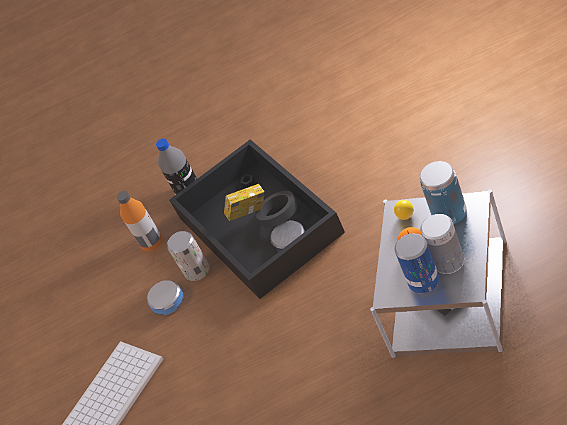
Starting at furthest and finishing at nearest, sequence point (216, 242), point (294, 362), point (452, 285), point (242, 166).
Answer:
point (242, 166) → point (216, 242) → point (294, 362) → point (452, 285)

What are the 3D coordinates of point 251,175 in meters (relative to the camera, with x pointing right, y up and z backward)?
(-0.082, 0.095, -3.049)

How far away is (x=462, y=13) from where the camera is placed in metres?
3.224

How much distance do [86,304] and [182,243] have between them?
1.070ft

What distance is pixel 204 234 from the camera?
9.471ft

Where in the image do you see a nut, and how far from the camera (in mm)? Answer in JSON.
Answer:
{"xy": [246, 179], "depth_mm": 3060}

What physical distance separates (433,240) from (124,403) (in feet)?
2.718

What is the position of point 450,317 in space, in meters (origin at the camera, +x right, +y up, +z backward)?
(0.359, -0.226, -2.577)

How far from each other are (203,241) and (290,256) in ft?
0.956

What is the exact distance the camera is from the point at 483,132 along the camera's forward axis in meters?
2.920

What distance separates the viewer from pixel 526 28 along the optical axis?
3106 millimetres

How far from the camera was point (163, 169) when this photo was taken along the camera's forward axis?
3.000 meters

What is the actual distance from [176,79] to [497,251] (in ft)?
3.915

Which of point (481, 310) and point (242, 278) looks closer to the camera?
point (481, 310)

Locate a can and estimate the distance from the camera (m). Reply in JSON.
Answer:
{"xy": [165, 297], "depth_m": 2.850}

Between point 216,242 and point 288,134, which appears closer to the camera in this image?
point 216,242

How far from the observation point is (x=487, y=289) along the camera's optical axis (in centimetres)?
259.4

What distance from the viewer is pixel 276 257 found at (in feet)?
9.075

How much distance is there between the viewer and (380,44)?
3.247 m
